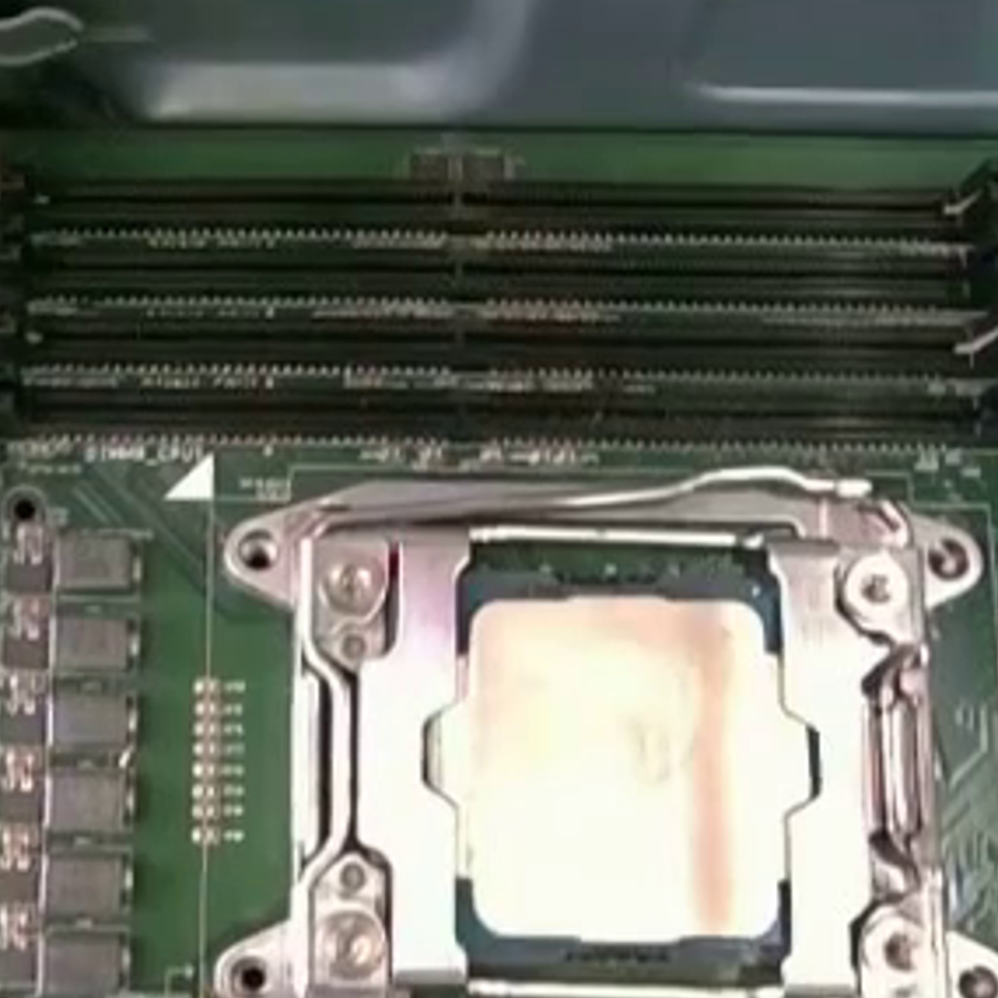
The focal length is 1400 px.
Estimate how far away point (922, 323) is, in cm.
19.2
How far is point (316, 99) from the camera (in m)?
0.20
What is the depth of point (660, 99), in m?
0.20
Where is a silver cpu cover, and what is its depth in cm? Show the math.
Location: (593, 779)
Endpoints: (295, 779), (929, 758)
Span in the image = sqrt((929 - 295)^2 + (779 - 758)^2) = 634 px
True span: about 8.2 cm
Distance = focal length * true span / span in the image = 1400 * 8.2 / 634 = 18.1 cm
